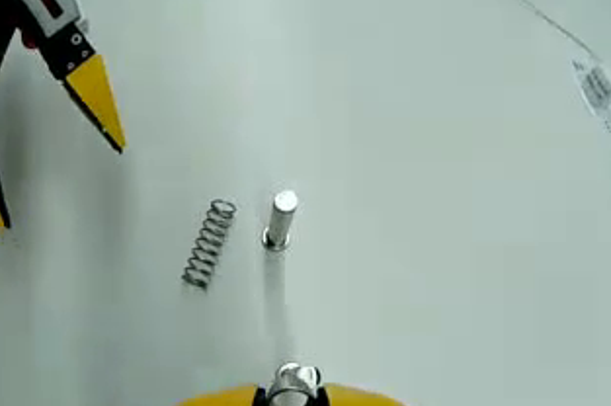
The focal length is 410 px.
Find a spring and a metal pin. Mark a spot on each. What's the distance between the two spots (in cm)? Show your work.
Spring: at (203, 256), depth: about 23.6 cm
Metal pin: at (287, 200), depth: about 19.6 cm
Gap in the image plane: about 6.0 cm
Depth gap = 23.6 - 19.6 = 4.0 cm
Straight-line distance = sqrt(gap in the image plane^2 + depth gap^2) = sqrt(6.0^2 + 4.0^2) = 7.2 cm
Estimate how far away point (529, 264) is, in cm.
26.1
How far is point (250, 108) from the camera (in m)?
0.287
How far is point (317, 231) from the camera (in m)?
0.253
